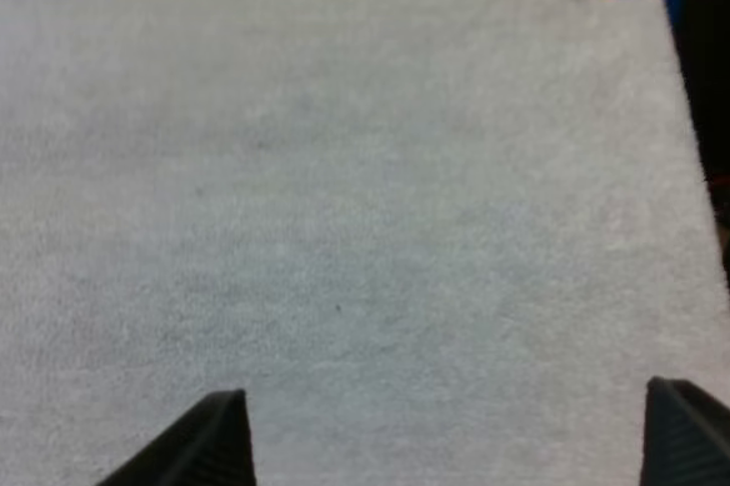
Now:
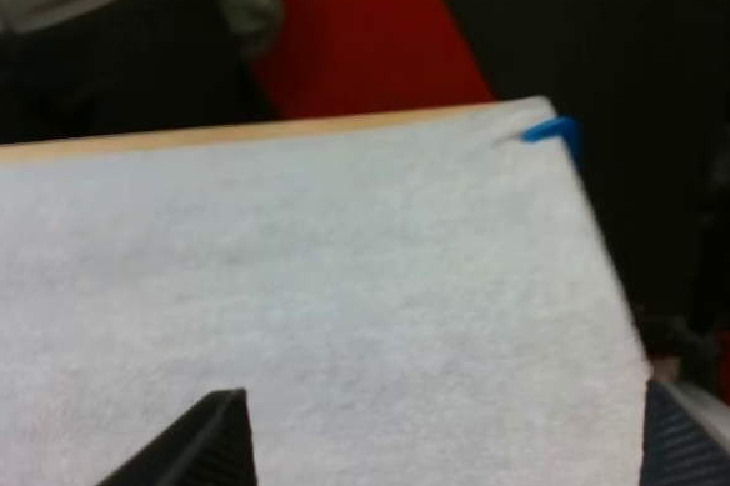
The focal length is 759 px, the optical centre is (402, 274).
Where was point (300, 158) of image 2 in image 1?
[339, 4]
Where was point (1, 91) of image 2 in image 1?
out of view
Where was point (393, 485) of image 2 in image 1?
[435, 453]
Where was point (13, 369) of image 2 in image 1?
[18, 269]
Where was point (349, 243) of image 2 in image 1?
[394, 129]
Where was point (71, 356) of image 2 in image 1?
[81, 258]
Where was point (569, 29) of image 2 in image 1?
out of view
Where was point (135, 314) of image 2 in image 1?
[150, 208]
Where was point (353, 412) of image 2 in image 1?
[393, 357]
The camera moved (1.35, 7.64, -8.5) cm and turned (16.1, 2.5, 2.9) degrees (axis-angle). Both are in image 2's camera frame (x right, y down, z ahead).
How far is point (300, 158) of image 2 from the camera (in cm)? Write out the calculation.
In image 1: (339, 4)
Lens distortion: small
Corrected for the turn = (339, 4) rotated by (-16.1, -2.5, -2.9) degrees = (302, 231)
Disparity in y = 231 - 158 = 73 px
Pixels from centre = 231 - 274 = -43 px
Depth = (focal length × move down - pixels from centre × move ahead) / disparity = (759 × 7.64 - (-43) × (-8.5)) / 73 = (5798.76 - 365.5) / 73 = 5433.26 / 73 = 74.4 cm
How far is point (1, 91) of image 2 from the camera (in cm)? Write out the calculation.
In image 1: out of view, so can't triangulate
Estimated depth ≈ 81.4 cm
